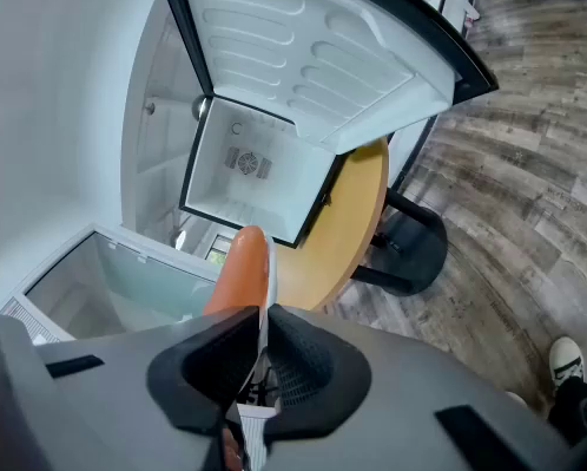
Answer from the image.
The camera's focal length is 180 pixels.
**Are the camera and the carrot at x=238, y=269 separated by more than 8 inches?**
no

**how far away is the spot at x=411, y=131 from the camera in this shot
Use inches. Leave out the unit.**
45.7

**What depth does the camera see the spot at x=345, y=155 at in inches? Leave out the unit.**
22.0

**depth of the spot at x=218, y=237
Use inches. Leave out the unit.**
157.3

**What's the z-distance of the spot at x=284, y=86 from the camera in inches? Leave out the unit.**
11.8

